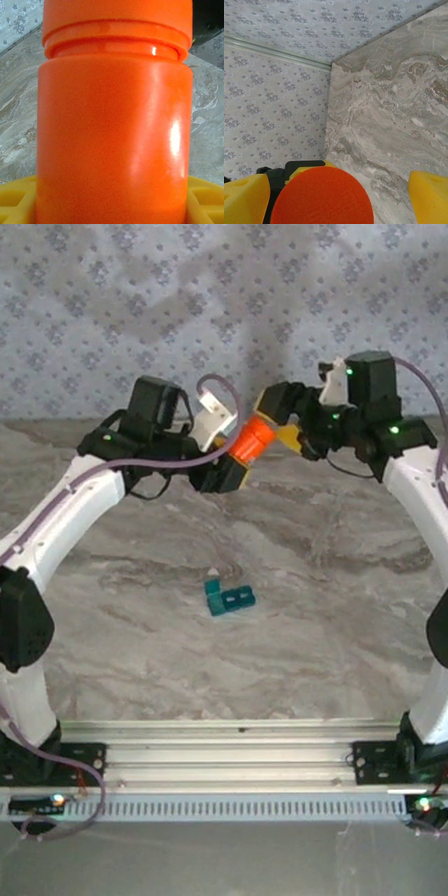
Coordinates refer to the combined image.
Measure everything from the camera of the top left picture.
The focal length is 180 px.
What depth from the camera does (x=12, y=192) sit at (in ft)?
0.217

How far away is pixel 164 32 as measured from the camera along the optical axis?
5.2cm

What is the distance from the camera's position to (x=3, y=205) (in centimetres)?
6.5

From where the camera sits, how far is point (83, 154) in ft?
0.168

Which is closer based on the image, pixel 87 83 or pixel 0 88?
pixel 87 83

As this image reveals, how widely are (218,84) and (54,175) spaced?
1.922 feet

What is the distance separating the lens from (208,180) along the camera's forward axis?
1.248ft

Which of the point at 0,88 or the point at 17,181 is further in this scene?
the point at 0,88

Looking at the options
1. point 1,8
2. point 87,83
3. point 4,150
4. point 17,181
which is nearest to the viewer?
point 87,83

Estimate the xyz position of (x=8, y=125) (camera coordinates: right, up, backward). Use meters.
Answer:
(-0.209, -0.027, -0.358)

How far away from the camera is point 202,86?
518 millimetres

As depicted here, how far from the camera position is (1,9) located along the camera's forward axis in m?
0.395

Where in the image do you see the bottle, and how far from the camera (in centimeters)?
[114,116], 5.0 centimeters

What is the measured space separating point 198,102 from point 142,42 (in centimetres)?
48.4

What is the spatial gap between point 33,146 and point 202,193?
1.103 ft

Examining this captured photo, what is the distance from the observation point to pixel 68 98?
0.051 m

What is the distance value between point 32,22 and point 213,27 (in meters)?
0.517

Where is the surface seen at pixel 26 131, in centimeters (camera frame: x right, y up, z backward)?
(-17.1, -3.8, -35.9)
